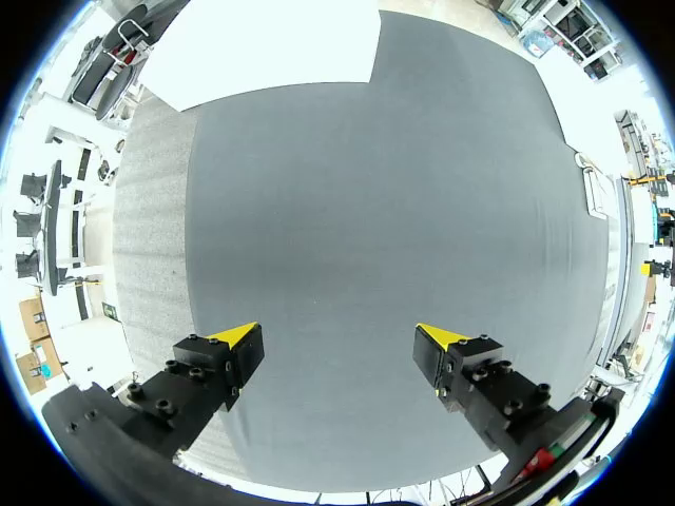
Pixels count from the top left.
Between point (224,397) and point (251,156), which is nearer the lens?
(A) point (224,397)
(B) point (251,156)

A

Between point (297,74) and point (319,396), which is nearer the lens?
(A) point (319,396)
(B) point (297,74)

B

Tell me the distance from the viewpoint to point (204,248).
(A) 143.5 cm
(B) 31.6 cm
(C) 52.3 cm
(D) 86.6 cm

B

How far does point (271,201) lie from the point of view of this shot?
(A) 31.3 cm
(B) 18.8 cm
(C) 6.8 cm
(D) 11.3 cm

A

Quick one: depth of point (232,173)?
(A) 63.3 cm
(B) 31.1 cm
(C) 128.7 cm

B

